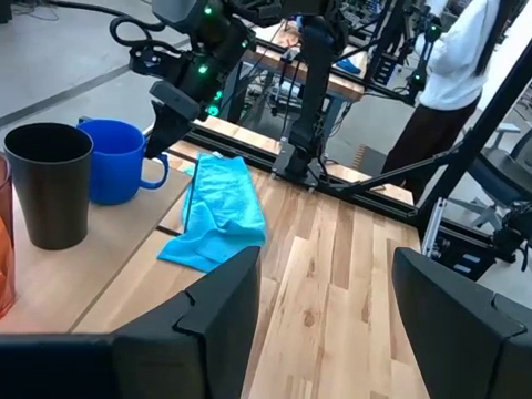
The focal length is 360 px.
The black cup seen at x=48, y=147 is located 0.40 meters from the end effector's fingertips.
